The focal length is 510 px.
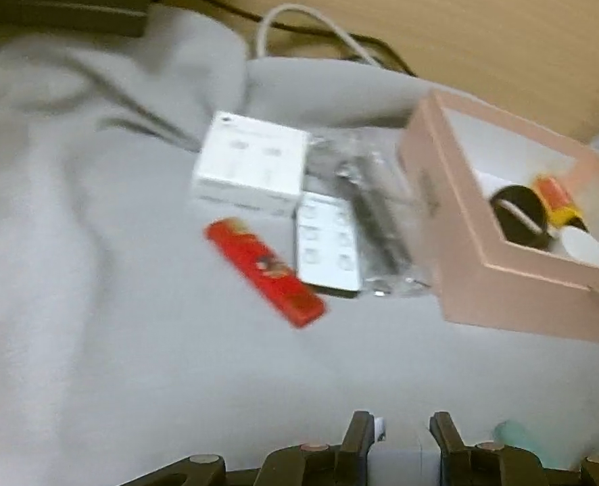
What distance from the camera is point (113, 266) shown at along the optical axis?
10.03 inches

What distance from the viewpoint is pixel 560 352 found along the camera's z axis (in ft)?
0.999

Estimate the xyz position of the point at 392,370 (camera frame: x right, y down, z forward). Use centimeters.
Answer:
(4.7, 6.6, 25.5)

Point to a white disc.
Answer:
(588,252)

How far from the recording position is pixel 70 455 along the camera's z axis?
174 millimetres

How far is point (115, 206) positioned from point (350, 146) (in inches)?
6.57

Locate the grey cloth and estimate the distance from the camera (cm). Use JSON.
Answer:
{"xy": [24, 276], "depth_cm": 23.0}

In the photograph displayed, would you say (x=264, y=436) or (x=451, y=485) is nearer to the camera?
(x=451, y=485)

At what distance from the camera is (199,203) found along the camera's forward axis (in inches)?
12.39

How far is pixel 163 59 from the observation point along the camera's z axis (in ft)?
1.161

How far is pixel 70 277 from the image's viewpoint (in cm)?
23.9

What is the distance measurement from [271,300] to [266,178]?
0.083 metres

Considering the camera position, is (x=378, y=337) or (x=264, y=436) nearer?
(x=264, y=436)

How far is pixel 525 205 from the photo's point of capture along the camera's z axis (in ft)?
1.175

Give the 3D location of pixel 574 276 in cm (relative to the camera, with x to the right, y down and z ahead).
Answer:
(16.5, 1.8, 27.7)

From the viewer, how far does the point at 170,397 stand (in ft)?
0.685

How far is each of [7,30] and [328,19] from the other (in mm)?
278

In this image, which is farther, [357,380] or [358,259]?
[358,259]

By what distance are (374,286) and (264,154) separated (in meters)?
0.111
